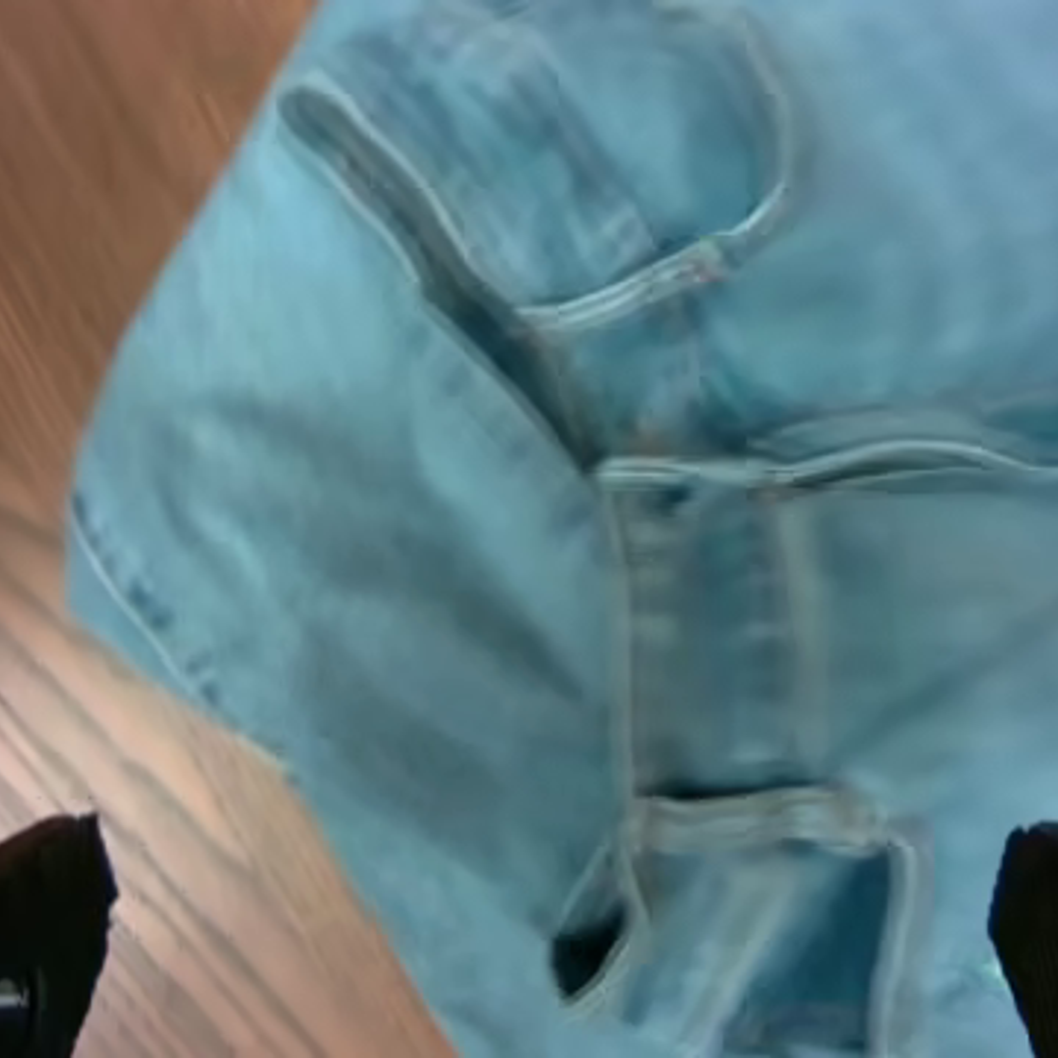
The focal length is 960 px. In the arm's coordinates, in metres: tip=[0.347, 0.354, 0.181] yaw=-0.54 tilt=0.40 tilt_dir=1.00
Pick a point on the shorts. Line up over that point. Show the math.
Shorts: pixel (797, 530)
Going straight down, the gripper lands at: (546, 629)
Error right in the picture ≈ 0.073 m
Error up in the picture ≈ 0.028 m
Picture right, in the arm's axes = (cos(yaw), sin(yaw)) = (cos(-0.54), sin(-0.54)) = (0.858, -0.514)
Picture up, in the arm's axes = (-sin(yaw), cos(yaw)) = (0.514, 0.858)
Move = error right × picture right + error up × picture up = 0.073 × (0.858, -0.514) + 0.028 × (0.514, 0.858) = (0.077, -0.013) m
New position = tip + move = (0.347, 0.354) + (0.077, -0.013) = (0.424, 0.341) m
Distance to move = √(0.077² + (-0.013)²) = 0.078 m
Already lined up (within 0.02 m)? 0.078 ≥ 0.02, so no
